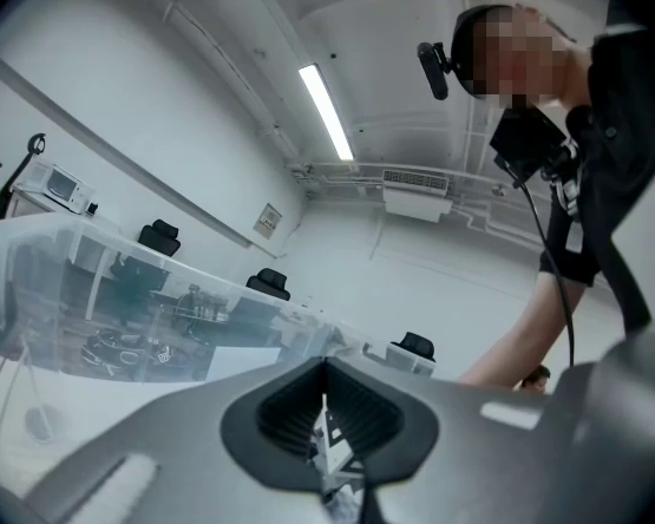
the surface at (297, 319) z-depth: 0.4 m
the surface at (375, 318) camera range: 2.5 m
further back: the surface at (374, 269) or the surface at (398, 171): The surface at (374, 269)
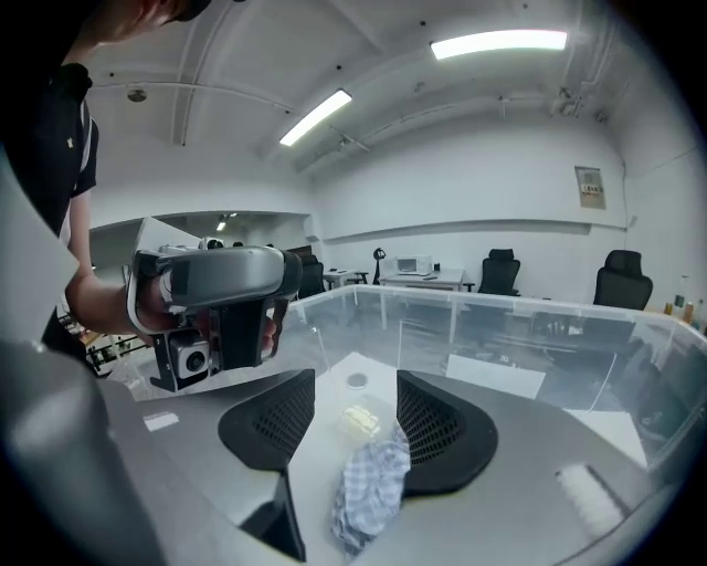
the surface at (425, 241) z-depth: 2.5 m
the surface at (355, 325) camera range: 0.4 m
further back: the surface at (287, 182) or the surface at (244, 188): The surface at (287, 182)
